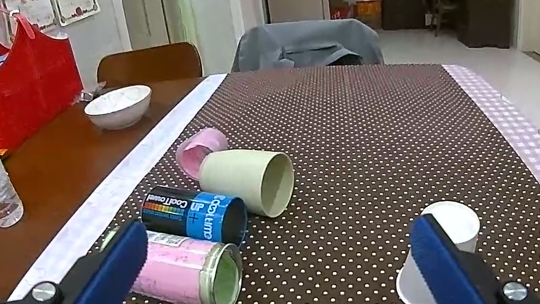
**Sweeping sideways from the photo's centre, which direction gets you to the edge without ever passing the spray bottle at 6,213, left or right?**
Right

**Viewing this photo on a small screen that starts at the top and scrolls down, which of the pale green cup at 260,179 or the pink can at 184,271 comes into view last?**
The pink can

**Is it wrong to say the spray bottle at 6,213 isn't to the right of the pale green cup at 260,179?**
No

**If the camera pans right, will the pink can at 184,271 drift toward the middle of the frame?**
No

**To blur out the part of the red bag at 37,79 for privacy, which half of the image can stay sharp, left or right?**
Right

